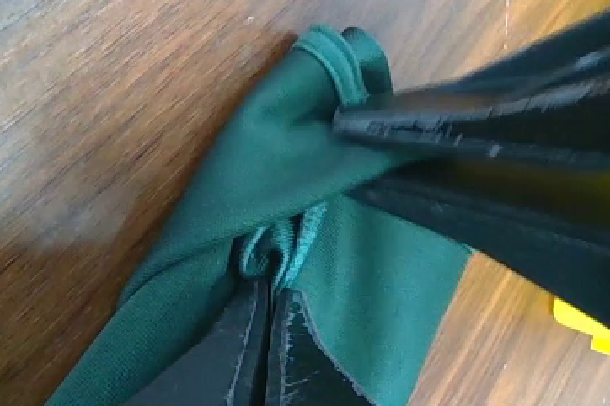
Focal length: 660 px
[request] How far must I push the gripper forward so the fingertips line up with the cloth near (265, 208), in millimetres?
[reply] 7
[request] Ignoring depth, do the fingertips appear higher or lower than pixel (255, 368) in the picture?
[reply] Higher
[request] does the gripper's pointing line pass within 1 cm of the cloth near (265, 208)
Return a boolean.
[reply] False
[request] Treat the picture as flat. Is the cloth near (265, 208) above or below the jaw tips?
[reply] Above
